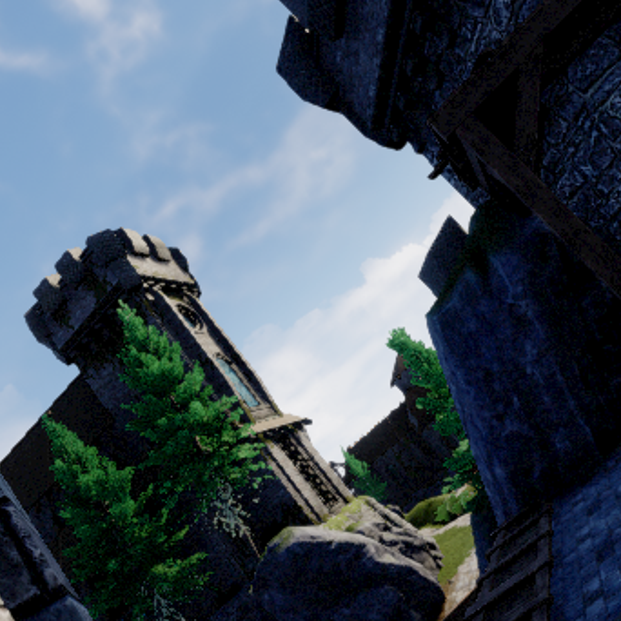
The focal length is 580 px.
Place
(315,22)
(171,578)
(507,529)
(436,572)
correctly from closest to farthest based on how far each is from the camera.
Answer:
(507,529) → (315,22) → (171,578) → (436,572)

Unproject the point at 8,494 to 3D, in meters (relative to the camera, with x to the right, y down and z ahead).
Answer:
(-0.71, 0.44, 1.37)

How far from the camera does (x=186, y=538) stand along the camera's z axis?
27.2m

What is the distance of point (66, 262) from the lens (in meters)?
33.5

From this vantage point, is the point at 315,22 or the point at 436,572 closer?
the point at 315,22

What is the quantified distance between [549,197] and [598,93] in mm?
2840

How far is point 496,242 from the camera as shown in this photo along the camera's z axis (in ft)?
31.4

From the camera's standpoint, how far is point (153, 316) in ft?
107

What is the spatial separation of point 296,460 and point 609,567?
2860 cm

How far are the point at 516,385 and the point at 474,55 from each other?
617cm

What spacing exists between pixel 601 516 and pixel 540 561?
2.76 ft

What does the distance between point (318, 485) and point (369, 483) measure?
125ft

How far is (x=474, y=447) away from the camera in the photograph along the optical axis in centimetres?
1039

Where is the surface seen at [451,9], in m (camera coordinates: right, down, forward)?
(2.55, -5.30, 10.78)

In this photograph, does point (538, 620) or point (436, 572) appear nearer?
point (538, 620)

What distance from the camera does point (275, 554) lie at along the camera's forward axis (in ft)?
74.4

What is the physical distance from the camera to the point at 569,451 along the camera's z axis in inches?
321

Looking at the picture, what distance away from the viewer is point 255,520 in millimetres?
29199

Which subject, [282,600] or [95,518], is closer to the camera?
[282,600]

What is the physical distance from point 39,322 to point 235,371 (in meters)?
11.6

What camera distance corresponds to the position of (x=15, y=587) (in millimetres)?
1160

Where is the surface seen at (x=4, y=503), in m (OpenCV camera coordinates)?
(-0.67, 0.43, 1.28)

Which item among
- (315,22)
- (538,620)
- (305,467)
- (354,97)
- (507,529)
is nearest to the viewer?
(538,620)
